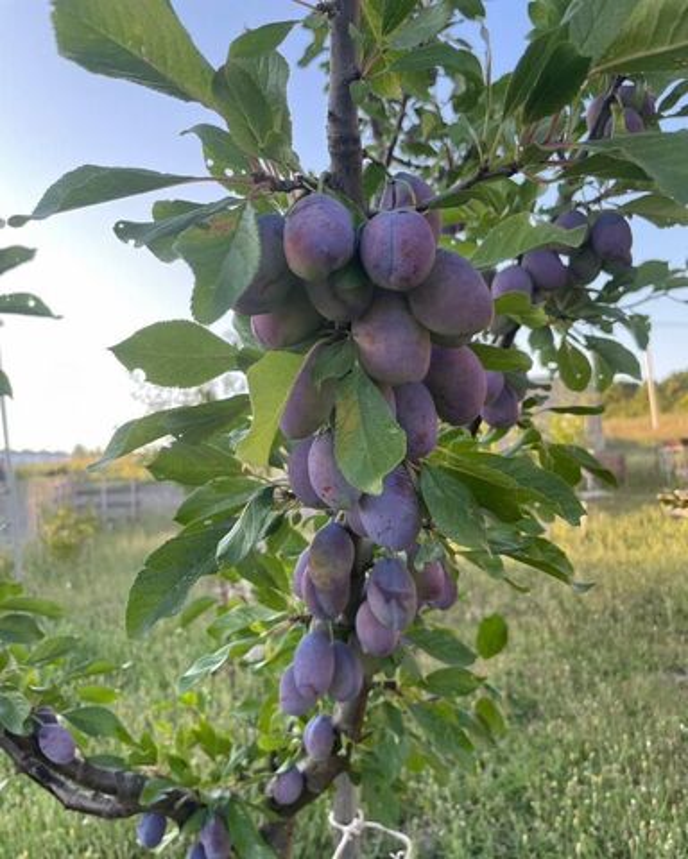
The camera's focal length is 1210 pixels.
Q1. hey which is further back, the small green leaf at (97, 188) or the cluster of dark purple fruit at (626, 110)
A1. The cluster of dark purple fruit

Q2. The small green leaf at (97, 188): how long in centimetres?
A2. ~9.2 cm

